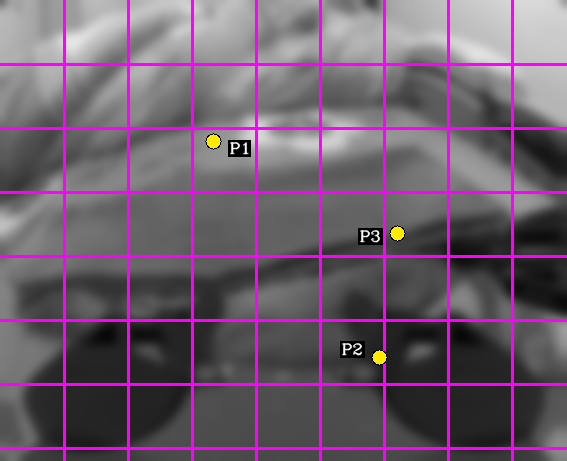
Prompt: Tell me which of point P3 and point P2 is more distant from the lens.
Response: Point P3

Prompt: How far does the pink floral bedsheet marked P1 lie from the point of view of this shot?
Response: Approximately 44.8 centimeters

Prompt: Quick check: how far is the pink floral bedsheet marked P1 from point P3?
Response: Approximately 37.6 centimeters

